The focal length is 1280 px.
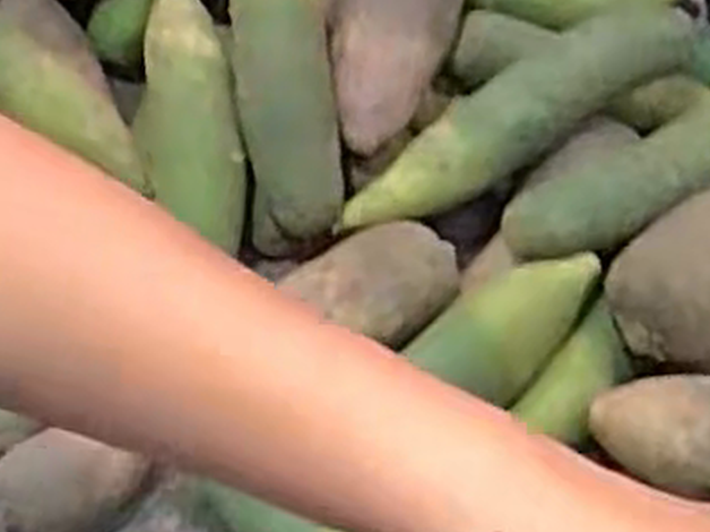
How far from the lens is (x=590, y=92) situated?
789 mm

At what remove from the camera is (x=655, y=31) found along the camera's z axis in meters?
0.782

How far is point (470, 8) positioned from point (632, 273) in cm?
25.3

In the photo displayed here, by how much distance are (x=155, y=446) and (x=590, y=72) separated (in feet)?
1.749

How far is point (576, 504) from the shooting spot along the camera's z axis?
28.8 cm

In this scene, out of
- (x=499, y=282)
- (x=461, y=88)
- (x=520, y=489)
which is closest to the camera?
(x=520, y=489)

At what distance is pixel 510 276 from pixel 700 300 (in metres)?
0.108

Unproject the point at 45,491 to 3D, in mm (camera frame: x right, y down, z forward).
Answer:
(-163, 120, 667)

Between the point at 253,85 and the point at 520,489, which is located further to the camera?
the point at 253,85

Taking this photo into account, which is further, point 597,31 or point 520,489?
point 597,31

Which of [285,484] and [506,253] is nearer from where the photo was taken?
[285,484]

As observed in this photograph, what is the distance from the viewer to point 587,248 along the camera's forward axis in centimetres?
74.0

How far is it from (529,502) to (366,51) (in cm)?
54.6

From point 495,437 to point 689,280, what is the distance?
41.8cm

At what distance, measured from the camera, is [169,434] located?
304 mm

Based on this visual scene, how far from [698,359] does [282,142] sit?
26.5 cm

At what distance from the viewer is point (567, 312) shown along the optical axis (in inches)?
29.69

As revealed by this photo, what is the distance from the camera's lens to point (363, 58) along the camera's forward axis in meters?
0.796

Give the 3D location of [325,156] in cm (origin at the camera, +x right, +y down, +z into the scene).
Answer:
(-1.8, -6.4, 75.8)

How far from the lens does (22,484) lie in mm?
671

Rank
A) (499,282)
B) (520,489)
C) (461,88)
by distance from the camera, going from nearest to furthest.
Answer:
(520,489), (499,282), (461,88)

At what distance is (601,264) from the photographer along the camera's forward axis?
747 millimetres

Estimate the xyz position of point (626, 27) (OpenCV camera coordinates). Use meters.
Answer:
(0.164, -0.145, 0.795)
